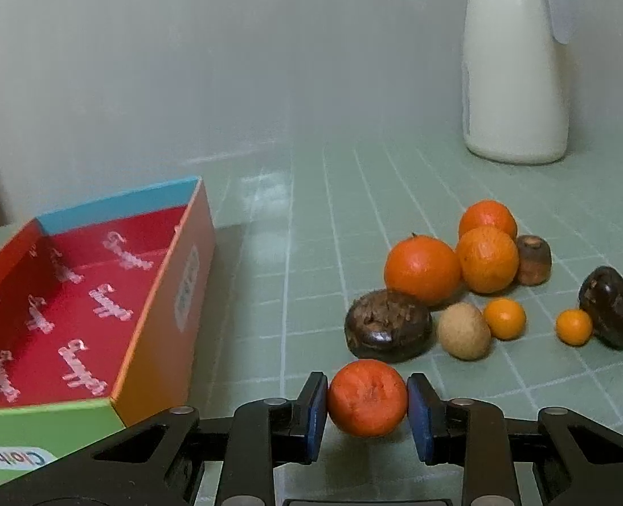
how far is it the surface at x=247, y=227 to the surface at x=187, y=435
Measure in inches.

11.4 inches.

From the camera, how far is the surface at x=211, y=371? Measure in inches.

8.3 inches.

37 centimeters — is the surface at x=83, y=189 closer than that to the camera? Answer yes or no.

No.

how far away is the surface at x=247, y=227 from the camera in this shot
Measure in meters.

0.365 meters.

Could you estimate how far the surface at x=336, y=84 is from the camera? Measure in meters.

0.513 meters.

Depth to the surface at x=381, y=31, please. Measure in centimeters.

47.9 centimeters.

